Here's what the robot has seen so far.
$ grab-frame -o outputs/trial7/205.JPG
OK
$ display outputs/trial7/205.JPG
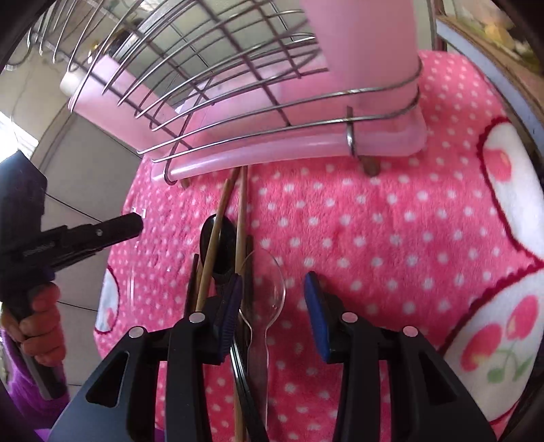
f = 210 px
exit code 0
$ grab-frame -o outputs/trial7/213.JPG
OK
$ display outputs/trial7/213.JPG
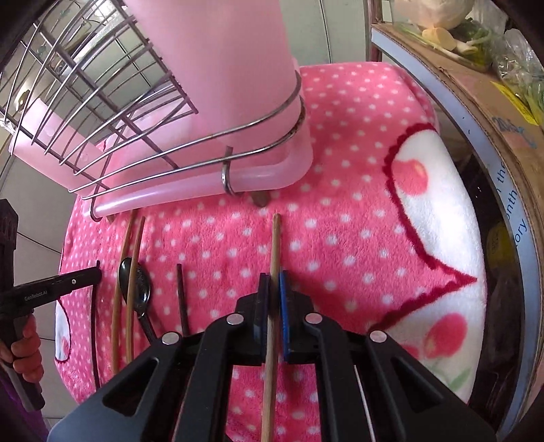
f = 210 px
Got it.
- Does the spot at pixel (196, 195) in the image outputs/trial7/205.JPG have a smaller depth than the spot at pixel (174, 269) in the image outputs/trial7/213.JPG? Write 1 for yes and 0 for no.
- 0
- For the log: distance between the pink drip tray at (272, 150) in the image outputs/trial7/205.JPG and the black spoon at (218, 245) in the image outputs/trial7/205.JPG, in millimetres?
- 80 millimetres.
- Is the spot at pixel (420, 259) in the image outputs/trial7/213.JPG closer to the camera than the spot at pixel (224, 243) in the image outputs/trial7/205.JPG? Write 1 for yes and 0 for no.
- 1
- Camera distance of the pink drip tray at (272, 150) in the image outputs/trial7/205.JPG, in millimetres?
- 133 millimetres.
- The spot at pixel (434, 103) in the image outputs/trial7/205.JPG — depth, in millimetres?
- 117 millimetres.
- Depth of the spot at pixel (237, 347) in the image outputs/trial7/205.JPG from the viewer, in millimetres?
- 124 millimetres.
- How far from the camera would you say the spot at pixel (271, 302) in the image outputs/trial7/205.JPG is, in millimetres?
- 130 millimetres.
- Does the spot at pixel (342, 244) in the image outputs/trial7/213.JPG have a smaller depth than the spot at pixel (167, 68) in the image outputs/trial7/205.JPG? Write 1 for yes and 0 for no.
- 1
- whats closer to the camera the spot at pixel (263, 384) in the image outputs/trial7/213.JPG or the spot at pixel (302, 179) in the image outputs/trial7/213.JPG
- The spot at pixel (263, 384) in the image outputs/trial7/213.JPG.
